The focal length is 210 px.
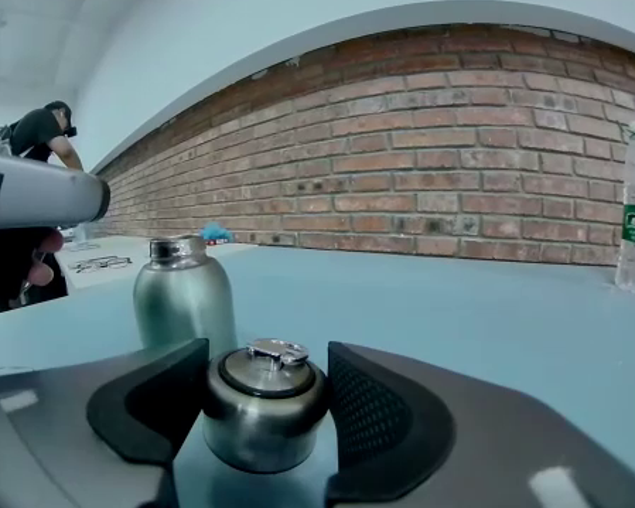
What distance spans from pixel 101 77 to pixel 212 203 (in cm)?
217.5

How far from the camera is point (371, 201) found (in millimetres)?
591

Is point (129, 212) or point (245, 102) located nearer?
point (245, 102)

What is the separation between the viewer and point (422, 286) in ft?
1.204

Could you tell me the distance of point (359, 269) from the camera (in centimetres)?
47.4

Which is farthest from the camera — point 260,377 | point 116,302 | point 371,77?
point 371,77

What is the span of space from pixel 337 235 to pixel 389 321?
40.7cm

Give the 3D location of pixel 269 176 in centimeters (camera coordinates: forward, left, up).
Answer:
(69.2, 16.0, 27.0)

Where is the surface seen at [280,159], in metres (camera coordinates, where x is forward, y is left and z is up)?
(0.665, 0.115, 0.318)

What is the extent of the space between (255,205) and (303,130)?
12.15 inches

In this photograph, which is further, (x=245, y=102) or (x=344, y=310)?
(x=245, y=102)

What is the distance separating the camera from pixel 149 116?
2.405 feet

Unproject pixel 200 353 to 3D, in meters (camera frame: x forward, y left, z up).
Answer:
(0.077, 0.048, -0.043)

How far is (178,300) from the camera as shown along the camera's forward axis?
0.113 metres

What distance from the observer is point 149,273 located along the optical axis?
11.0cm

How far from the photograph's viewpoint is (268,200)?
71.2 centimetres

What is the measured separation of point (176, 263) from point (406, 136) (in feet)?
2.020

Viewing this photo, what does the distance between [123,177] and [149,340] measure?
5.953 ft

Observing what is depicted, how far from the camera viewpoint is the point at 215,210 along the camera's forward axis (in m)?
0.813

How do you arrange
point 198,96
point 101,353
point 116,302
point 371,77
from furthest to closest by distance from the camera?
point 198,96
point 371,77
point 116,302
point 101,353

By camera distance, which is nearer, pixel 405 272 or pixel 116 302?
pixel 116 302

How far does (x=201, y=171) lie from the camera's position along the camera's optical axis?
31.90 inches

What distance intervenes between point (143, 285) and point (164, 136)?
124.5cm
